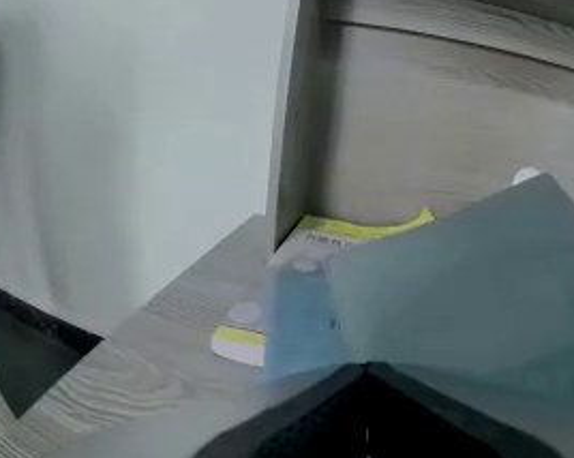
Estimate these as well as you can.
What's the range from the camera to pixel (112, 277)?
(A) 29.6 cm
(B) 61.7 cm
B
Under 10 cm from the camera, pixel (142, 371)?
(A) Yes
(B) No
B
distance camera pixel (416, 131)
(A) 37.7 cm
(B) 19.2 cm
A
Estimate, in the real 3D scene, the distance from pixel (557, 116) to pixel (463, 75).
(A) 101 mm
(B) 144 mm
B
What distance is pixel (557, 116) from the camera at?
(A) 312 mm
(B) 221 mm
A
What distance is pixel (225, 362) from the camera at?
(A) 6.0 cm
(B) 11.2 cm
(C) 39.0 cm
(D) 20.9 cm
D
